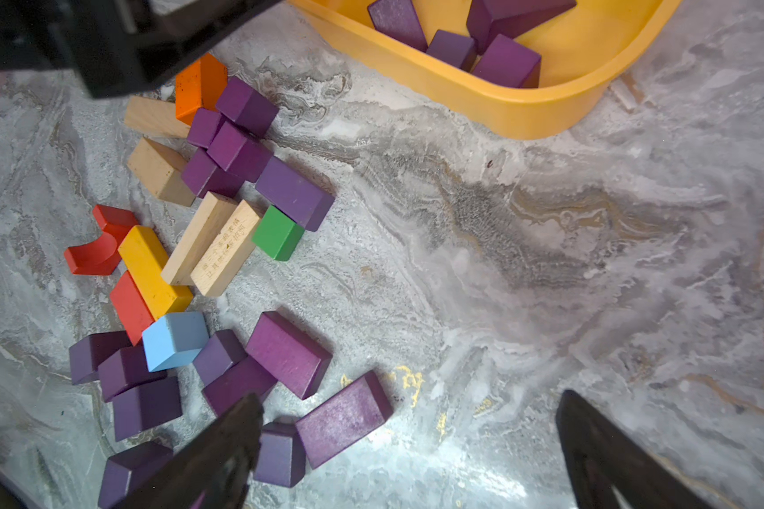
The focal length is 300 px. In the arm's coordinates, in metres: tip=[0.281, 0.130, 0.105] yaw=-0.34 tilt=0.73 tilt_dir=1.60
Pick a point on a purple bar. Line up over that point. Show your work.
Purple bar: pixel (345, 418)
Spot straight below the gripper: (454, 360)
Offset right in the image ≈ -0.066 m
Offset up in the image ≈ -0.033 m
Image right, in the arm's axes = (cos(yaw), sin(yaw)) = (cos(-0.34), sin(-0.34)) = (0.943, -0.333)
Image up, in the arm's axes = (-sin(yaw), cos(yaw)) = (0.333, 0.943)
Move = offset right × image right + offset up × image up = -0.066 × (0.943, -0.333) + (-0.033) × (0.333, 0.943) = (-0.073, -0.009) m
New position = tip + move = (0.281, 0.130) + (-0.073, -0.009) = (0.208, 0.121) m
Length of the move = √((-0.073)² + (-0.009)²) = 0.074 m
Already lined up (within 0.02 m)? 0.074 ≥ 0.02, so no
